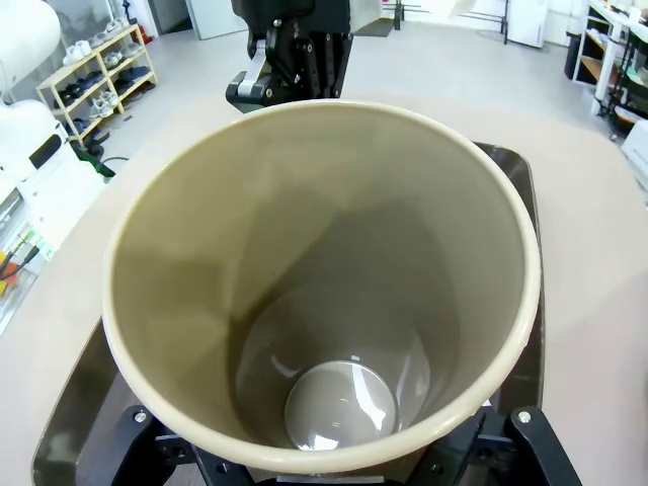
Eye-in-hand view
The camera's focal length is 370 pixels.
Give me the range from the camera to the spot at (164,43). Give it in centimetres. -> About 365.4 cm
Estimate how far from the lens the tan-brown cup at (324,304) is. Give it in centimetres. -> About 16.0 cm
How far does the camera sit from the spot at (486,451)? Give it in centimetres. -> About 8.6 cm
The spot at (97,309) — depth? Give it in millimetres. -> About 268 mm
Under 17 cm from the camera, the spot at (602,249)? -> No
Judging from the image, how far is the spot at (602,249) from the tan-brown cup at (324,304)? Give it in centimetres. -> About 25.4 cm
